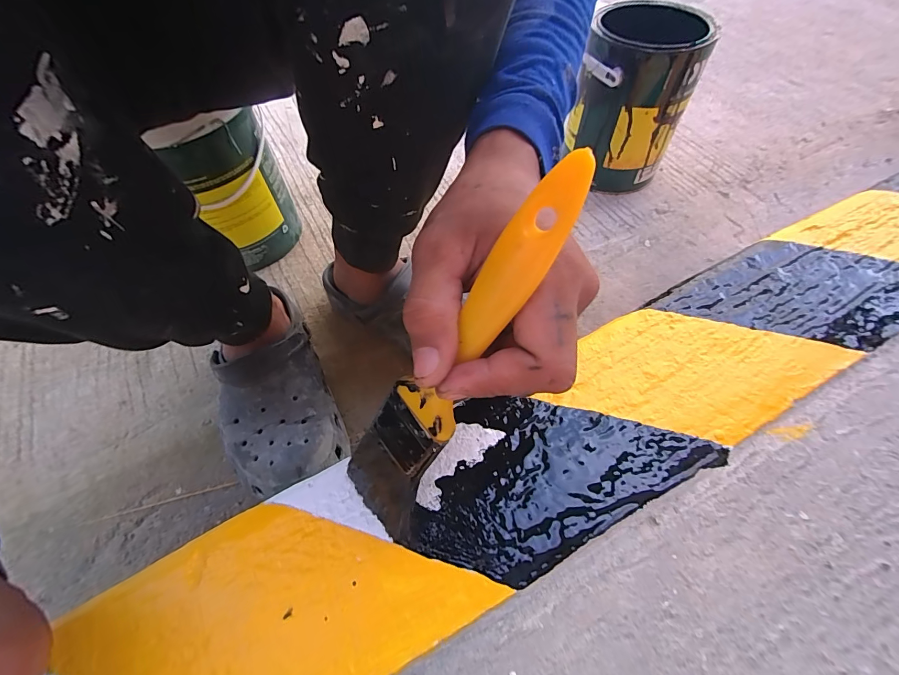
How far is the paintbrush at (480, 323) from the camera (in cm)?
16.6
